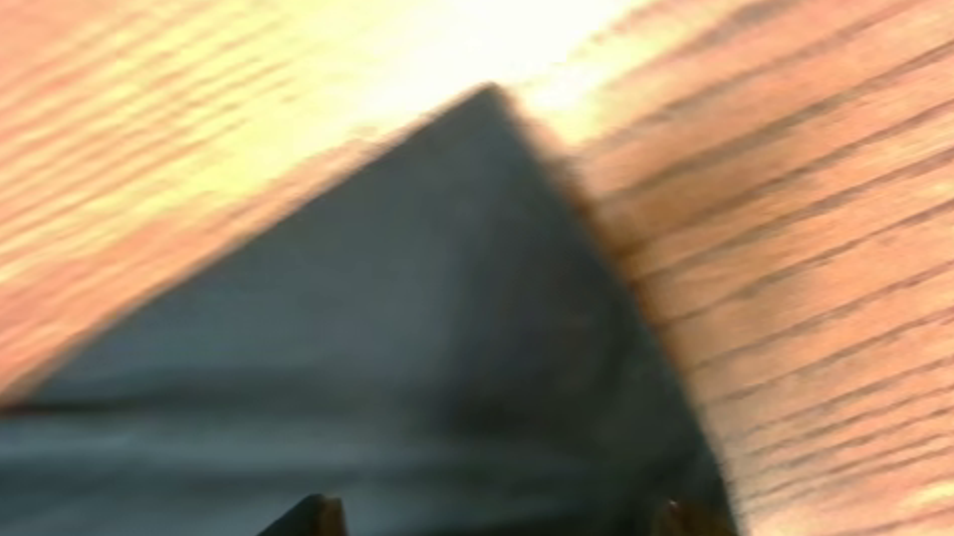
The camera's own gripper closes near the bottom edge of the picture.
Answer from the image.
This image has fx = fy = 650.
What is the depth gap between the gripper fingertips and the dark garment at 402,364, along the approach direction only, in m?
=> 0.060 m.
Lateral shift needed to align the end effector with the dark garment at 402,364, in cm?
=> 2.2 cm to the left.
